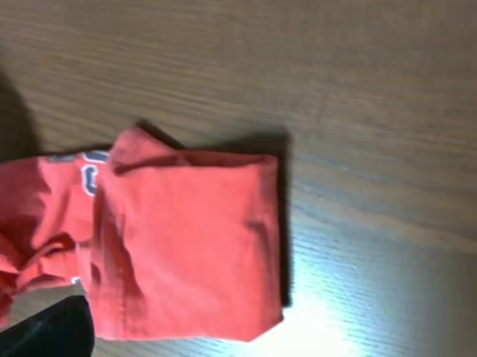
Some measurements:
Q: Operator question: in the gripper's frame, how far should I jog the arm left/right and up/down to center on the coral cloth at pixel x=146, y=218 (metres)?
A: You'd move 0.128 m to the left and 0.109 m down.
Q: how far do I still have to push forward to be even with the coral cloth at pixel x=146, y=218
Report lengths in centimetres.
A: About 23.5 cm, forward only.
